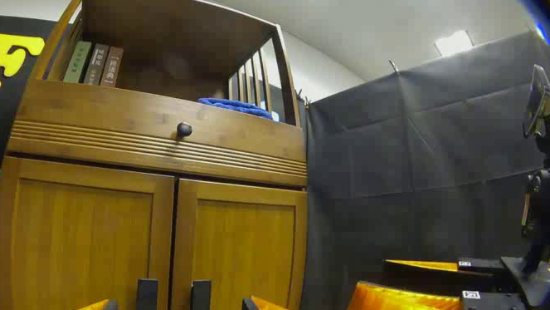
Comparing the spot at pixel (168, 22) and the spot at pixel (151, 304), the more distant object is the spot at pixel (168, 22).
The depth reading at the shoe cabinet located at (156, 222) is 35.0 centimetres.
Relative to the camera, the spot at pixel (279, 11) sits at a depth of 211.7 centimetres.
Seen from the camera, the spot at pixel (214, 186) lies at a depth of 42.2 centimetres.
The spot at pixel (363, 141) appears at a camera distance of 127.2 centimetres.
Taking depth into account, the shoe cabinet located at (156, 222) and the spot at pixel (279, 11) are 239.1 centimetres apart.
